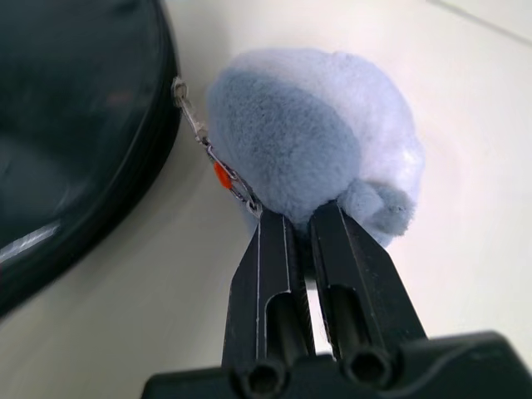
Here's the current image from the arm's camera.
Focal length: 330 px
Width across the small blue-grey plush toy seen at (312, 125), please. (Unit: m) To fit around the small blue-grey plush toy seen at (312, 125), the fingers should spread 0.06 metres.
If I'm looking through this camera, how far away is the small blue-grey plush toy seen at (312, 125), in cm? Along the camera's viewing axis, the small blue-grey plush toy seen at (312, 125) is 8 centimetres out.
